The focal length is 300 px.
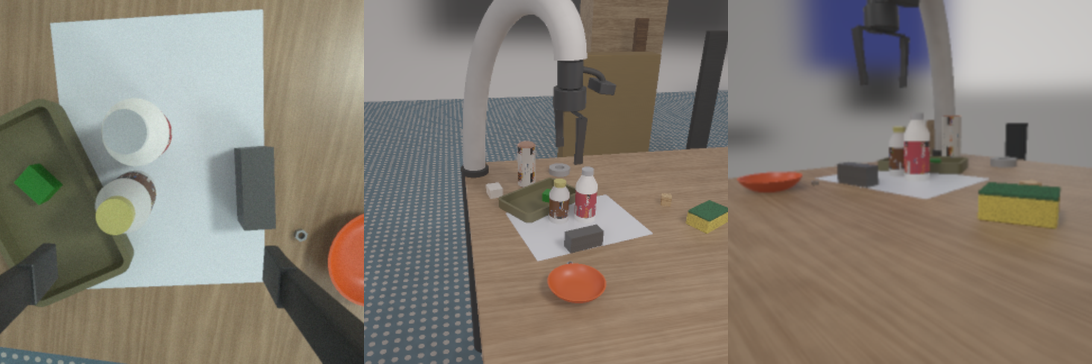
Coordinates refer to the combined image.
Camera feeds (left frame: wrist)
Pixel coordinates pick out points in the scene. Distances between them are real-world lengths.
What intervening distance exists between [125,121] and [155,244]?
0.198m

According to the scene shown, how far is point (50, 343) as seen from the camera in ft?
1.235

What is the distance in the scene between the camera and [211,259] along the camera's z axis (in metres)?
0.358

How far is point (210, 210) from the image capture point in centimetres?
34.8

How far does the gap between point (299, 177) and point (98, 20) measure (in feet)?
0.931

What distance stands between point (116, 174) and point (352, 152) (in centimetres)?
26.9

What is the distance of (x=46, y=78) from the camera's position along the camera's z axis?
32.6 centimetres

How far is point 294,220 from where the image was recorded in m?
0.350

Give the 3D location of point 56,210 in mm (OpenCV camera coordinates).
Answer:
(-148, 34, 346)

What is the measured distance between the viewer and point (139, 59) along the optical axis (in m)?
0.323

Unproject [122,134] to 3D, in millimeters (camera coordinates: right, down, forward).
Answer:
(-40, -31, 197)

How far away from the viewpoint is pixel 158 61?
32.3cm

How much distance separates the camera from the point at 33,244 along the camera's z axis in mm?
353

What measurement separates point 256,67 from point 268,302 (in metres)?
0.278
